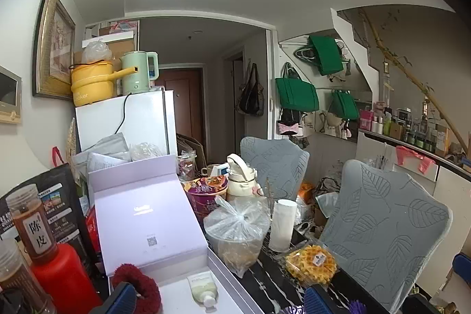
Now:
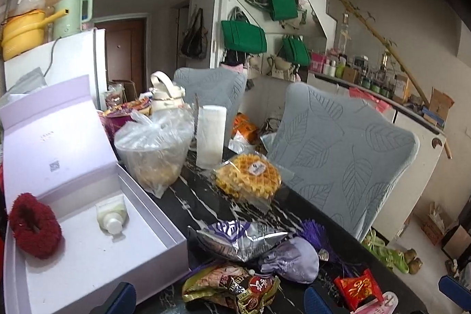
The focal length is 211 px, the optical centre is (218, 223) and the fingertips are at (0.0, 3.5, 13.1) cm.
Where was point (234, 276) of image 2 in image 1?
out of view
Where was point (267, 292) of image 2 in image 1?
out of view
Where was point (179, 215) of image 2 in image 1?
[257, 294]
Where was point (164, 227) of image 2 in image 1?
[252, 308]
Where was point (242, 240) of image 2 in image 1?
out of view
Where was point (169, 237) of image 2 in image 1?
out of view
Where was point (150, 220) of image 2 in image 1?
[237, 300]
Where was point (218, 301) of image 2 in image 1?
out of view
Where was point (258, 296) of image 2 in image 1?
out of view
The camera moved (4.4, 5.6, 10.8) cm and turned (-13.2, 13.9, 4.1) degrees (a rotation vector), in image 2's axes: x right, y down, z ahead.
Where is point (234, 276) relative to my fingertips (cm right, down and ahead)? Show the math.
Match in image 1: out of view, so can't triangulate
Depth by eye ≈ 19.7 cm
Right of the camera = (x - centre x) · depth / focal length = (234 - 218) · 19.7 / 211 = 1.5 cm
Down from the camera = (y - centre y) · depth / focal length = (276 - 223) · 19.7 / 211 = 4.9 cm
From the fingertips = (right, down, depth) - fingertips = (1.5, 4.9, 19.7) - (0.0, 3.5, 13.1) = (1.5, 1.4, 6.6) cm
Would closing now pinch that exact spot? no
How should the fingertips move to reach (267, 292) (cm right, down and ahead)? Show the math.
Match in image 1: out of view, so can't triangulate
Depth by eye ≈ 19.2 cm
Right of the camera ≈ 4.7 cm
Down from the camera ≈ 6.6 cm
From the fingertips = (right, down, depth) - fingertips = (4.7, 6.6, 19.2) - (0.0, 3.5, 13.1) = (4.7, 3.1, 6.1) cm
Would closing now pinch that exact spot? no
